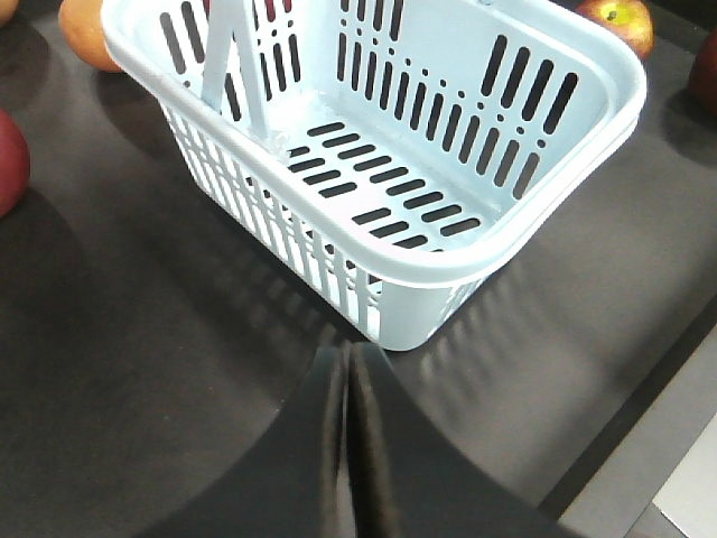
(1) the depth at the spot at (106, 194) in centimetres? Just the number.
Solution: 43.2
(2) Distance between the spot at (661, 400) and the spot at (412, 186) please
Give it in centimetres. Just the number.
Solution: 22.3
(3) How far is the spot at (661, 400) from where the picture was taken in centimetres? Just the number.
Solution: 28.7
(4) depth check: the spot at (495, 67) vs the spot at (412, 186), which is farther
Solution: spot at (412, 186)
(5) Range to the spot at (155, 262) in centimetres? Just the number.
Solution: 39.8
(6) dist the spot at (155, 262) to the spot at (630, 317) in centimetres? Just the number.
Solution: 32.7
